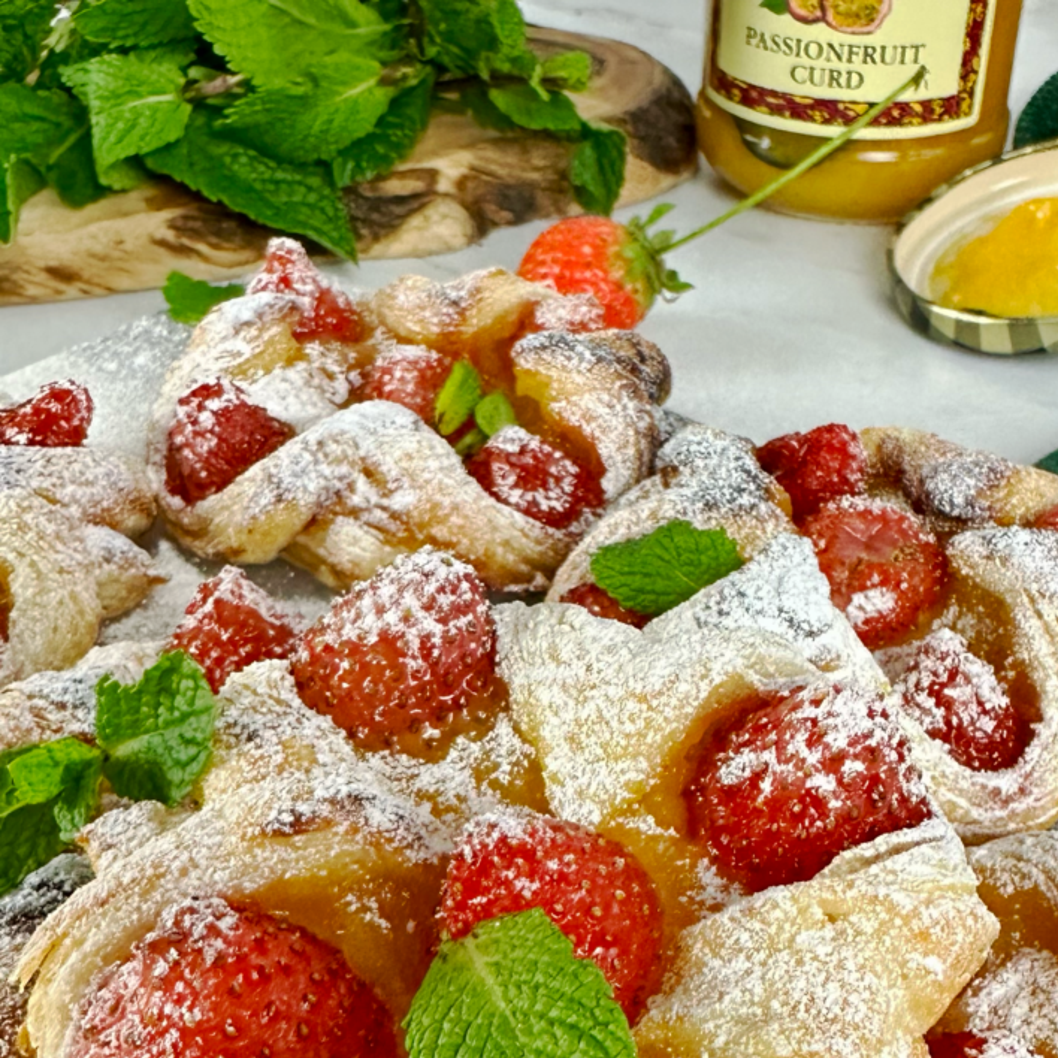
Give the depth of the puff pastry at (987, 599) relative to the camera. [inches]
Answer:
It's roughly 13.3 inches from the lens.
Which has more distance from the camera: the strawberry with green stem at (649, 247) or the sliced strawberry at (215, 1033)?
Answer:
Farther: the strawberry with green stem
